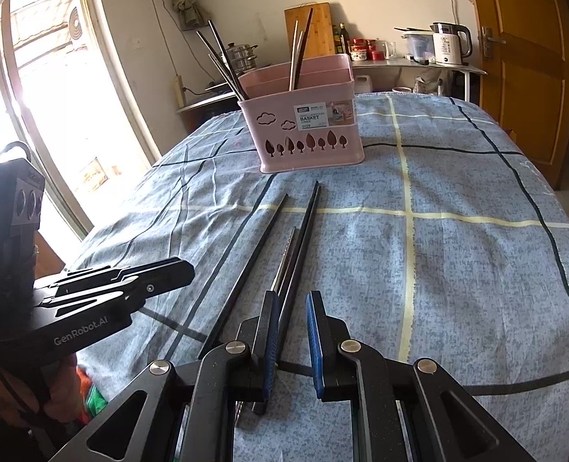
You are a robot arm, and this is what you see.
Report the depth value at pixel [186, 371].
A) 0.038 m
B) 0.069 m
B)
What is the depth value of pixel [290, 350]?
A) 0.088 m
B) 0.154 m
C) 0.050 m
B)
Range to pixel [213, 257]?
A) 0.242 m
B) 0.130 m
A)
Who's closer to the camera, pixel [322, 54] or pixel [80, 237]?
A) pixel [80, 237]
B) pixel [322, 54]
A)
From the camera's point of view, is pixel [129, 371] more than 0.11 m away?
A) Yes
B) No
A)
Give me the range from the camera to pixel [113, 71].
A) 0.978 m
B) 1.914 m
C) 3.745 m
A)
